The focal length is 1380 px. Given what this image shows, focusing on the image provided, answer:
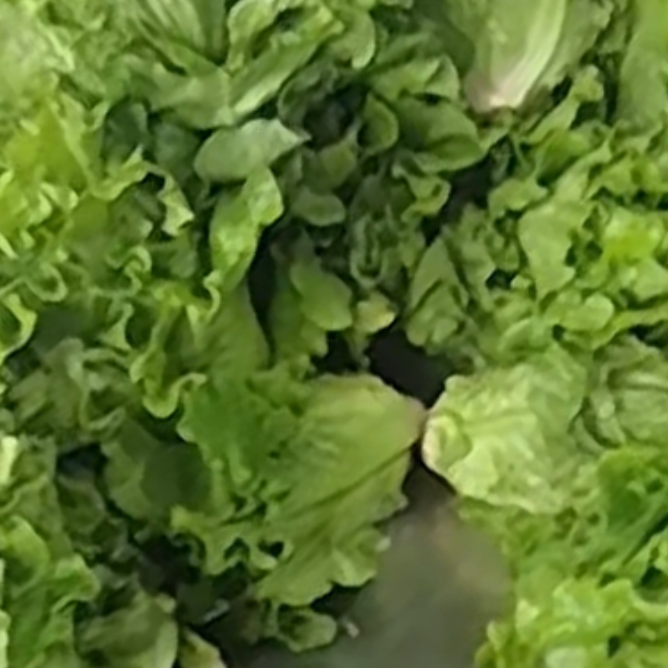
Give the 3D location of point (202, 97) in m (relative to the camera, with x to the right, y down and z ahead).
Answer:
(-0.071, -0.128, 0.751)

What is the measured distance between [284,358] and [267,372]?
0.060 ft

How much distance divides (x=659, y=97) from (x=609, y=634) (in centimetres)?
38.4

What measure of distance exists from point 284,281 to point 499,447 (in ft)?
0.525

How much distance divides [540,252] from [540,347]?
71 millimetres

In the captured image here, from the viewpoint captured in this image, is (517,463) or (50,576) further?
(517,463)

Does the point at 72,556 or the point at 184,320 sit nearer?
the point at 72,556

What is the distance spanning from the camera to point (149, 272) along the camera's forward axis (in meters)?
0.719

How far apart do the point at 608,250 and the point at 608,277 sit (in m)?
0.016

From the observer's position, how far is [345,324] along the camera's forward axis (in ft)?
2.752

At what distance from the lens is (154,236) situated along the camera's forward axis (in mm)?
734

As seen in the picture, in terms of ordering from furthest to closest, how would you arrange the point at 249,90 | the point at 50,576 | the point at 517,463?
the point at 517,463 → the point at 249,90 → the point at 50,576

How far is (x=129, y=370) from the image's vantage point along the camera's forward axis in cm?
74.3

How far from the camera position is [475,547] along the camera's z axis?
864 mm

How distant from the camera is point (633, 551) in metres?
0.683

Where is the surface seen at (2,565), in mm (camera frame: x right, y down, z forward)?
(-151, 106, 650)

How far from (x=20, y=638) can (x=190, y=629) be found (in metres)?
0.135

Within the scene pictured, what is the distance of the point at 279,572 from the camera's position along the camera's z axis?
781mm

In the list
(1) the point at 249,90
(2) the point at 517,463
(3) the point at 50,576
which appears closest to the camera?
(3) the point at 50,576

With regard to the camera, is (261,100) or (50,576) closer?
(50,576)

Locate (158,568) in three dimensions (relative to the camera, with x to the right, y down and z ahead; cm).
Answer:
(-9.3, 12.5, 75.3)

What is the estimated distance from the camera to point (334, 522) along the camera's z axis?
81.3 centimetres

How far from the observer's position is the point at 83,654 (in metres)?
0.692
